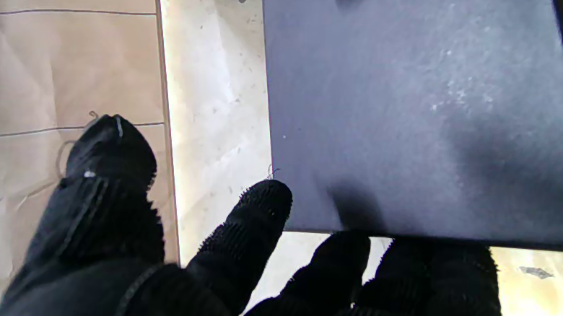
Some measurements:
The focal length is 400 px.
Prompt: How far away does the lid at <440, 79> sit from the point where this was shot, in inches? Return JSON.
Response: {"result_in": 5.2}

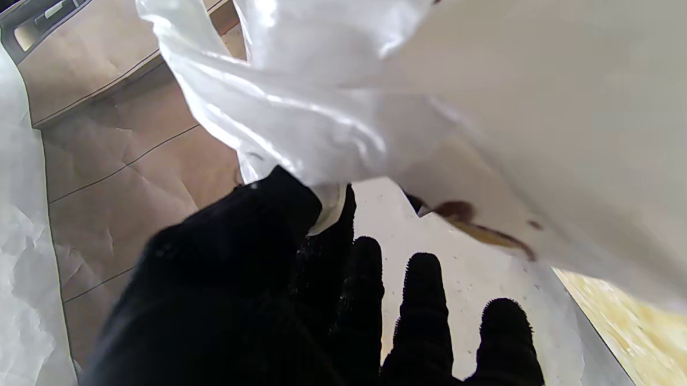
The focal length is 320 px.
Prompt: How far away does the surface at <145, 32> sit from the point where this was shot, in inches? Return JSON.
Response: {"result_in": 30.6}

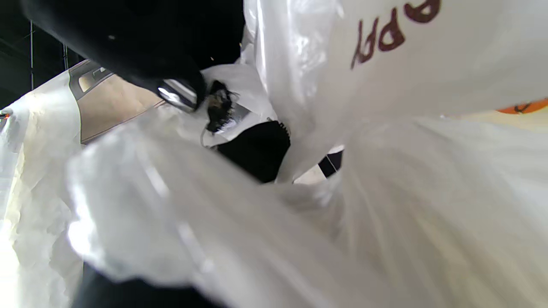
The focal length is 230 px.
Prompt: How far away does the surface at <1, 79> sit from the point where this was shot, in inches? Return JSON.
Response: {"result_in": 89.8}

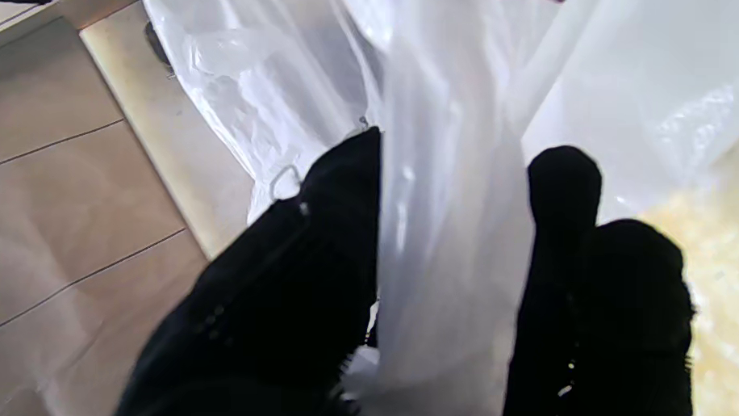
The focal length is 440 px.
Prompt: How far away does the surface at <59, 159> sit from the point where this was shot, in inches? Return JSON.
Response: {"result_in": 25.4}

